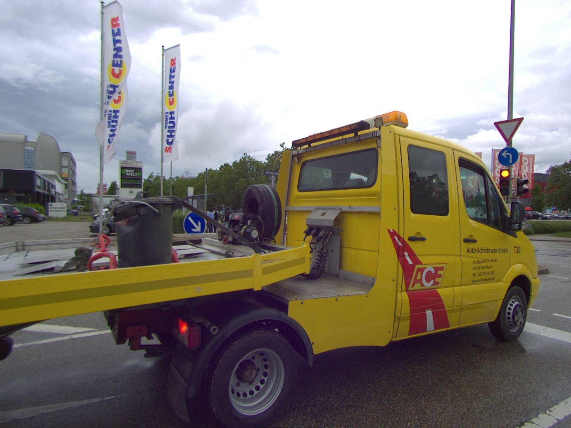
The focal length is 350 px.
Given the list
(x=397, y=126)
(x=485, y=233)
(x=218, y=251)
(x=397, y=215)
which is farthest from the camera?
(x=485, y=233)

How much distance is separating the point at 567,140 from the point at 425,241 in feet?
153

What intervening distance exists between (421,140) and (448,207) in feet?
2.42

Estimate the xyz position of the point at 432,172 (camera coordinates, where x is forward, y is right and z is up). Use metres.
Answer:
(3.44, 1.43, 0.39)

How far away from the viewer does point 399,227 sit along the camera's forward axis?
126 inches

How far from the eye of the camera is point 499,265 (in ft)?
13.7

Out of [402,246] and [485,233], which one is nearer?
[402,246]

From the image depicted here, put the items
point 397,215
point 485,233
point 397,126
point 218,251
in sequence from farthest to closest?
point 485,233
point 397,126
point 397,215
point 218,251

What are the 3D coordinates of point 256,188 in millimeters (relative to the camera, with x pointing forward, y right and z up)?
(3442, -292, 236)

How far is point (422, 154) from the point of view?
3370 millimetres

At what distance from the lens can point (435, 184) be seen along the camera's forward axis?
11.9ft

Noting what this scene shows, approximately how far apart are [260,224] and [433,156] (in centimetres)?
190

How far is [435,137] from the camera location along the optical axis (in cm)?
369

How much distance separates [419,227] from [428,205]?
26 cm

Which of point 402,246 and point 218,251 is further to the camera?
point 402,246

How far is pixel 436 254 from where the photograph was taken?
11.5ft

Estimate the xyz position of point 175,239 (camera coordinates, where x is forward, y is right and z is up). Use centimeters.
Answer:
(368, -116, -26)

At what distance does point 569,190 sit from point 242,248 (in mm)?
44314

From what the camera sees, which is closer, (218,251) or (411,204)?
(218,251)

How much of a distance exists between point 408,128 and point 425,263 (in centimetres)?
127

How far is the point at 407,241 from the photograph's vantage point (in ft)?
10.6

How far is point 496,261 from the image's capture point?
412 cm

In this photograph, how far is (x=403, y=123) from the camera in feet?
11.5
